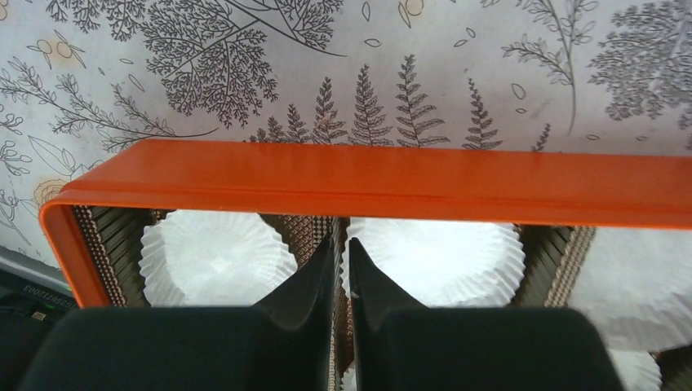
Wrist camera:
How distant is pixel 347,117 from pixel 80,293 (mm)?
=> roughly 145 millimetres
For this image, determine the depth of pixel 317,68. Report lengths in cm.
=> Estimated at 15.5 centimetres.
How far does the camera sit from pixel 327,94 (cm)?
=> It's 16.1 centimetres away.
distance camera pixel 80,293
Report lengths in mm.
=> Close to 155 millimetres.
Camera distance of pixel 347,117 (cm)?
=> I'd estimate 16.5 centimetres.
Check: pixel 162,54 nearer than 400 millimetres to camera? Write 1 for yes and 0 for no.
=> 1
